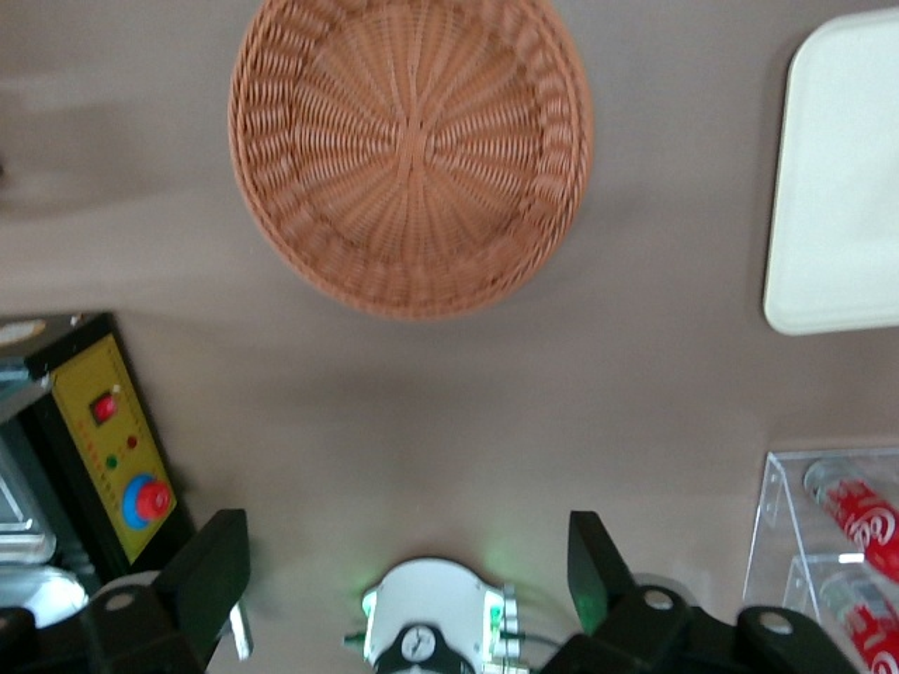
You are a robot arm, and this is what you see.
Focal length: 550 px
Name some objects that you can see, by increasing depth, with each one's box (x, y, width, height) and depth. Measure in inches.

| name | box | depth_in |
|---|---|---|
| round wicker basket | [229, 0, 364, 319] | 18.9 |
| white plastic tray | [764, 8, 135, 326] | 19.8 |
| red soda can | [803, 459, 96, 124] | 20.7 |
| black and yellow machine | [0, 313, 195, 282] | 20.9 |
| red soda can | [820, 570, 79, 104] | 21.0 |

